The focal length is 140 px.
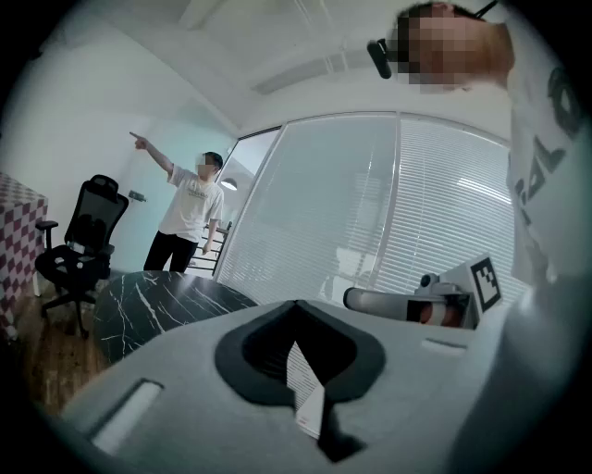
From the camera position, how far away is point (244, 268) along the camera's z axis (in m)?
1.016

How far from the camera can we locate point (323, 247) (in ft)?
2.605

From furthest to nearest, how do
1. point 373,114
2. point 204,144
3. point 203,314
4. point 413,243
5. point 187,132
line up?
point 204,144 → point 187,132 → point 373,114 → point 413,243 → point 203,314

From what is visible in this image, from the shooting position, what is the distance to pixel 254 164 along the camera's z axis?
229.2cm

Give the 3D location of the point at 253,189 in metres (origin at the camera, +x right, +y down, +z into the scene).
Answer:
(-0.395, -0.432, 1.221)

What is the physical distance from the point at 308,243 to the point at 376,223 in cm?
40.7

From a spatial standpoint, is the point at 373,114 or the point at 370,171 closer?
the point at 370,171

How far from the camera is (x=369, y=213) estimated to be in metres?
0.727

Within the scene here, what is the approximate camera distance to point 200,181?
3.478 feet

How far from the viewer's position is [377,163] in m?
0.774

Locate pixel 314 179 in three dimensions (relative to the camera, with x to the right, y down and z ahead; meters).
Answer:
(0.124, -0.410, 0.957)

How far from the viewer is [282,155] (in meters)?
1.198

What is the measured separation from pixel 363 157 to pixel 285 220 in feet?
2.285

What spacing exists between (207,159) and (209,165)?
66mm

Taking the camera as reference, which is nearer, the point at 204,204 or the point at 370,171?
the point at 370,171

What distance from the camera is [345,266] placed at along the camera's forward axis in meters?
0.712

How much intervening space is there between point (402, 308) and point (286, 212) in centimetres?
92.5

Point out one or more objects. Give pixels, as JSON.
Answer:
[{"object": "office chair", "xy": [79, 245]}]
